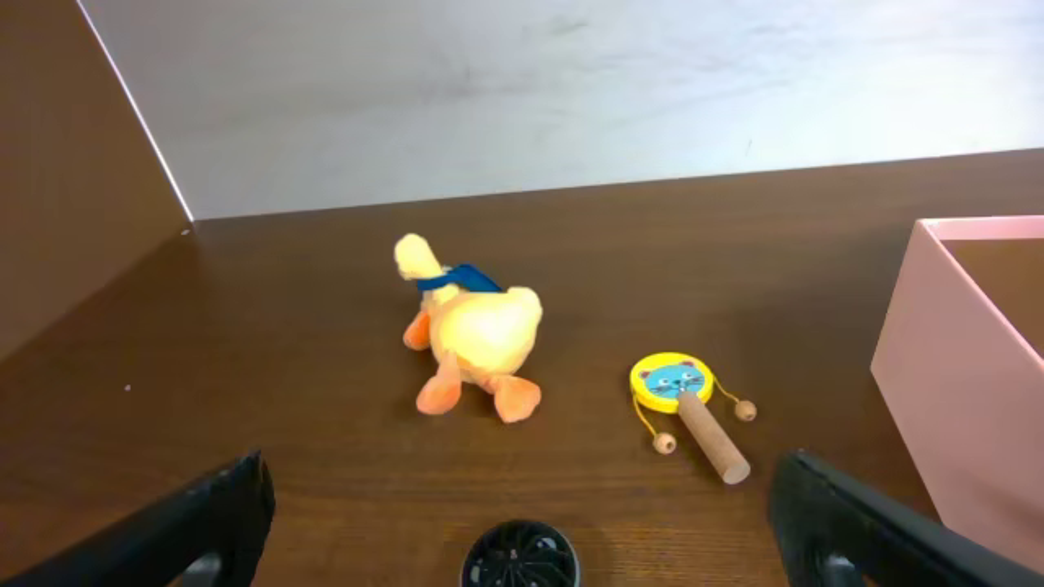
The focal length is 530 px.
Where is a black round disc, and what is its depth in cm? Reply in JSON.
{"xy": [519, 556], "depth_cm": 23.4}
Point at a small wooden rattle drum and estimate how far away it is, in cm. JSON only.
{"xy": [672, 377], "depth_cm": 32.9}
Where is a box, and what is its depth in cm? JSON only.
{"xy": [958, 364], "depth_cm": 22.1}
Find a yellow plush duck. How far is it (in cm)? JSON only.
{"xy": [477, 320], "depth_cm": 33.7}
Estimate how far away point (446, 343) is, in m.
0.34
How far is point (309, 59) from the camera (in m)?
0.58
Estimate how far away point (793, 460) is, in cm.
8.9
